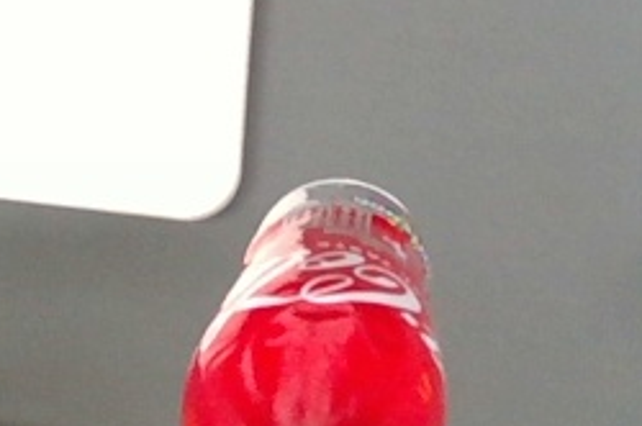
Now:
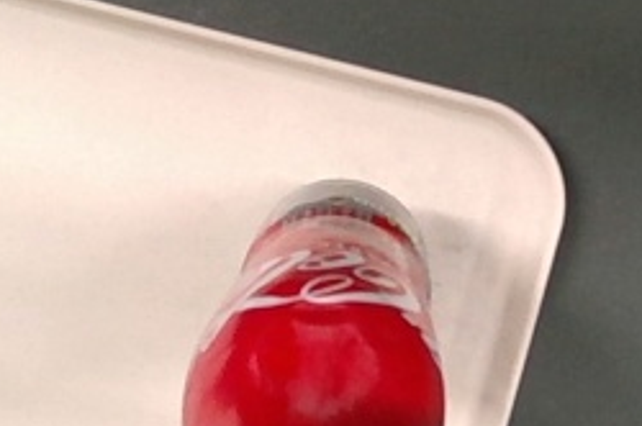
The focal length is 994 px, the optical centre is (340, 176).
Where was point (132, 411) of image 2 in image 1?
out of view
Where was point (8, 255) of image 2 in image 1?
out of view
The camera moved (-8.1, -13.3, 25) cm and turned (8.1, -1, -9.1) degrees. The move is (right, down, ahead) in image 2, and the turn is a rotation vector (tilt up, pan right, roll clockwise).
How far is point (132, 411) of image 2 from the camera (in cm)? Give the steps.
Match in image 1: out of view, so can't triangulate
Depth by eye ≈ 34.6 cm
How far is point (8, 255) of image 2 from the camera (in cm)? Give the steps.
Match in image 1: out of view, so can't triangulate
Depth by eye ≈ 35.0 cm
